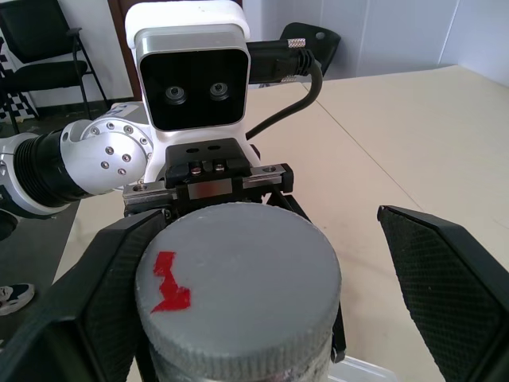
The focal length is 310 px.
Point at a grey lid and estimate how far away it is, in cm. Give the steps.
Position in the image: (238, 286)
Endpoints: (135, 292), (339, 292)
Apparent size = 339 − 135 = 204 px
Physical size ≈ 4.4 cm
Depth = focal length × physical size ÷ apparent size = 310 × 4.4 ÷ 204 = 6.7 cm
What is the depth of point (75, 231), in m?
0.351
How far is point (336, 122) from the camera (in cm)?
53.3
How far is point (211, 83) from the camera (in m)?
0.126
